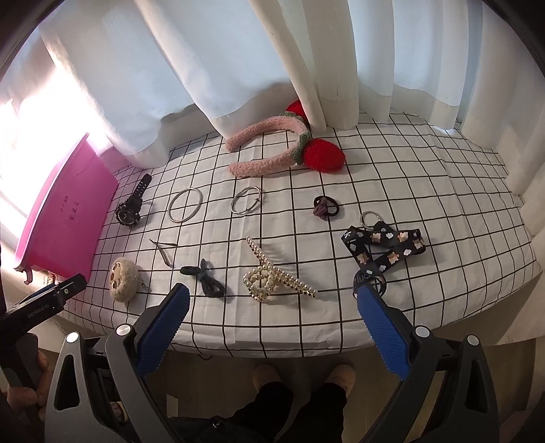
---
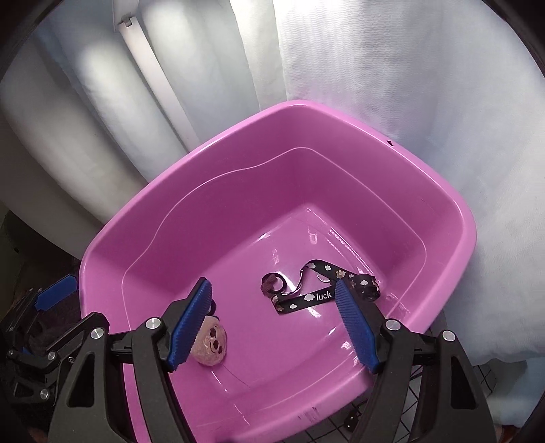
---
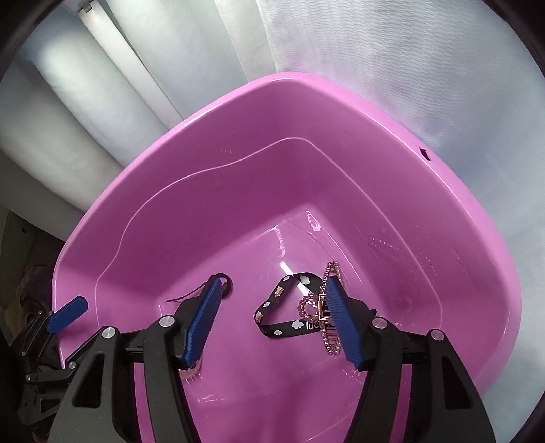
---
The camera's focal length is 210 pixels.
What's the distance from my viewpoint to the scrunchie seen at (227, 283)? 28.1 centimeters
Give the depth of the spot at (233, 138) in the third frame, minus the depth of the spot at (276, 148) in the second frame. -8.6 centimeters
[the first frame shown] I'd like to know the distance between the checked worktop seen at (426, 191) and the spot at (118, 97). 59.2 centimeters
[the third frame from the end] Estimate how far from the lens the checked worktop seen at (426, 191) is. 26.5 centimeters
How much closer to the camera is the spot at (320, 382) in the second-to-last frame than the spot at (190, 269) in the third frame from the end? 16.2 centimeters
